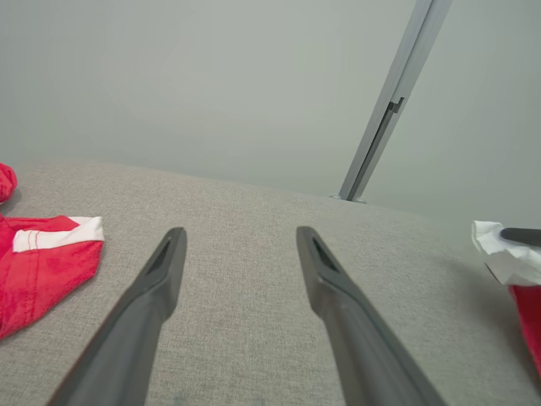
- What's the camera's distance to the grey post at (389, 107)?
(A) 31.7 cm
(B) 67.4 cm
(C) 46.2 cm
- B
- What distance is there between the grey post at (389, 107) and the spot at pixel (41, 344)?
(A) 185.2 cm
(B) 46.5 cm
(C) 73.7 cm
(D) 116.8 cm
- C
- does the spot at pixel (206, 164) sit further than 110 cm away from the lens
(A) No
(B) Yes
- A
- The spot at pixel (531, 221) or the spot at pixel (229, 122): which one is farther away from the camera?
(A) the spot at pixel (531, 221)
(B) the spot at pixel (229, 122)
- A
- Which one is closer to the lens, the spot at pixel (398, 371) or the spot at pixel (41, 344), in this image?
(A) the spot at pixel (398, 371)
(B) the spot at pixel (41, 344)
- A
